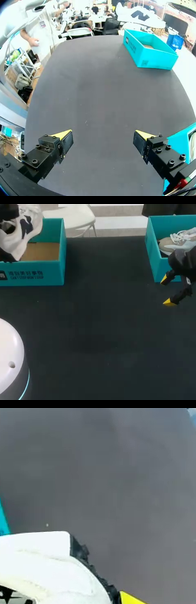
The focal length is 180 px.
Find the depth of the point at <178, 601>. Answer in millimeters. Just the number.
444
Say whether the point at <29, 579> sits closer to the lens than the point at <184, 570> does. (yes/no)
Yes
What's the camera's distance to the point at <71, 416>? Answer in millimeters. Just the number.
427
